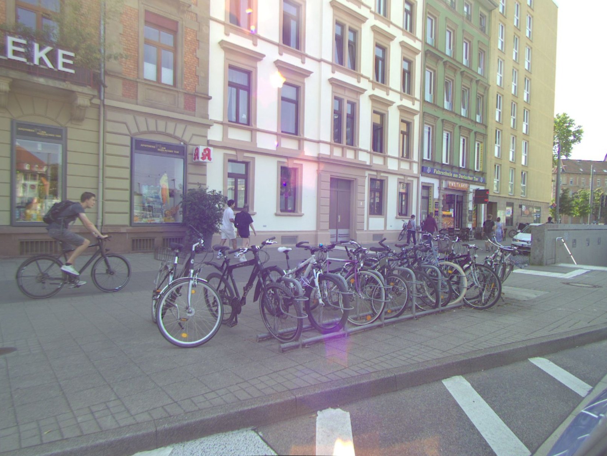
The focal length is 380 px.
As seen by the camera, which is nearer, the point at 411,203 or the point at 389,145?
the point at 389,145

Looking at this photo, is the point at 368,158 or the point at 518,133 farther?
the point at 518,133

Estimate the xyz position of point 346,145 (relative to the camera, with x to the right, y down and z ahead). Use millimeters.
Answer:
(2096, -3829, 18274)

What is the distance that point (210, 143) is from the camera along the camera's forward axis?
44.7ft

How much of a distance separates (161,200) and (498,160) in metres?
26.8

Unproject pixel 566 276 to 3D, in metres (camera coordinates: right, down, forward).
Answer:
(6.70, 1.20, 9.87)

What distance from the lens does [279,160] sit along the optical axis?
15820mm

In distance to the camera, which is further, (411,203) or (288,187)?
(411,203)

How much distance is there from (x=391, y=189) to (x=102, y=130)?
584 inches

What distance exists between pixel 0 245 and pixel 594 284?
14586 millimetres

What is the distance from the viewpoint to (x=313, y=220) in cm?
1726

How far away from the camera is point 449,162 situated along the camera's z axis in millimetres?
24863

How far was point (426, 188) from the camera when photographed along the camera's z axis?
24.0m

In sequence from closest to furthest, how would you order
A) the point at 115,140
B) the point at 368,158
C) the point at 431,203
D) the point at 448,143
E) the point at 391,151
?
the point at 115,140 < the point at 368,158 < the point at 391,151 < the point at 431,203 < the point at 448,143

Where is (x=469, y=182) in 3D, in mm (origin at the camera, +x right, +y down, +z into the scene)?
(11651, -3059, 26806)

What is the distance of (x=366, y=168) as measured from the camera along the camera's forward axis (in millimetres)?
19547

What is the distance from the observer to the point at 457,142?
1021 inches

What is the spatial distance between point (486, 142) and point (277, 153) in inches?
794

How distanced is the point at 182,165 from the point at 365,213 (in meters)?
10.2

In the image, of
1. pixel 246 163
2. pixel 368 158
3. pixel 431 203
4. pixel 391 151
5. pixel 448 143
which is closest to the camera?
pixel 246 163

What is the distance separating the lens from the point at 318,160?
17213 millimetres

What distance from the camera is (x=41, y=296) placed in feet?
20.0

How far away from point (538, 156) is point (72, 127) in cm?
3832
